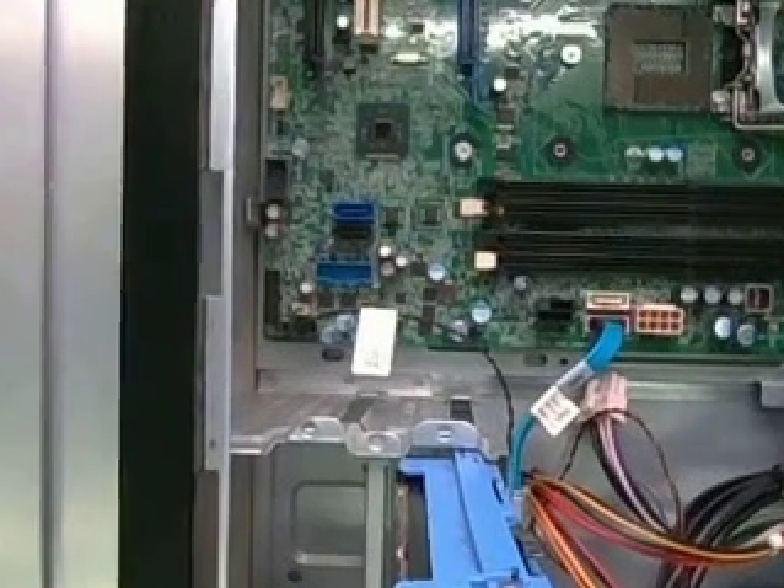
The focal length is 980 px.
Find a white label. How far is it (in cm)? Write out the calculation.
Position in the image: (377, 321)
Endpoints: (371, 374), (378, 308)
Size in pixels = √((378 − 371)² + (374 − 308)²) = 66 px
True size ≈ 2.4 cm
Depth = focal length × true size ÷ size in pixels = 980 × 2.4 ÷ 66 = 35.6 cm
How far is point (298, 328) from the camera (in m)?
0.40
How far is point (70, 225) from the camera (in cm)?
42.2
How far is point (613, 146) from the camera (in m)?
0.39
